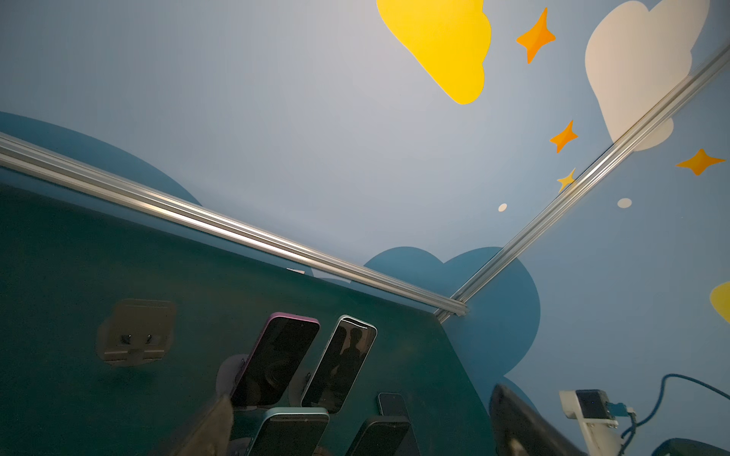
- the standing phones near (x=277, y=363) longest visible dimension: 0.141 m
